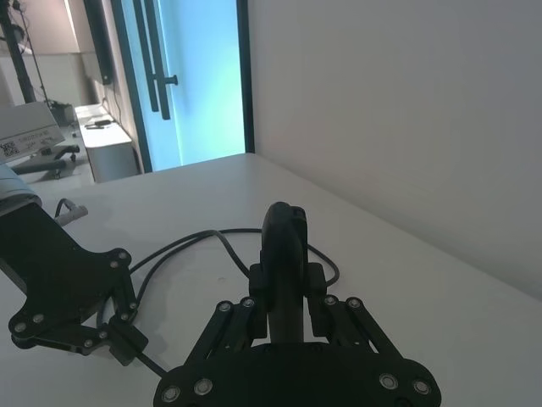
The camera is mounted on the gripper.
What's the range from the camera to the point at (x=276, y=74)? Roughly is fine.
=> 0.66m
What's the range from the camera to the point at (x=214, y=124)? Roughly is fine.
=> 1.02m
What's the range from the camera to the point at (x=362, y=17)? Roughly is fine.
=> 0.46m
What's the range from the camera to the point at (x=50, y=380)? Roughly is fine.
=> 0.27m
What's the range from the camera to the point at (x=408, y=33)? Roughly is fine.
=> 0.41m
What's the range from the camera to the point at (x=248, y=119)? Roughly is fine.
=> 0.77m
